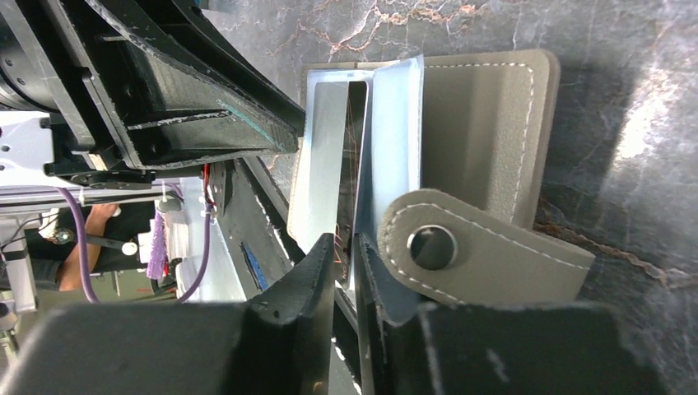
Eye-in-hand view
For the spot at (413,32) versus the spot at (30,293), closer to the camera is the spot at (413,32).
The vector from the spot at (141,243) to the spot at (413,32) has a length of 1417mm.
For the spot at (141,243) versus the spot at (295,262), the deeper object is the spot at (141,243).
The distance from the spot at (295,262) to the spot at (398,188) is 152mm.
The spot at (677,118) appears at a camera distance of 69mm.
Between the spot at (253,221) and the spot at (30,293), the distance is 675mm.
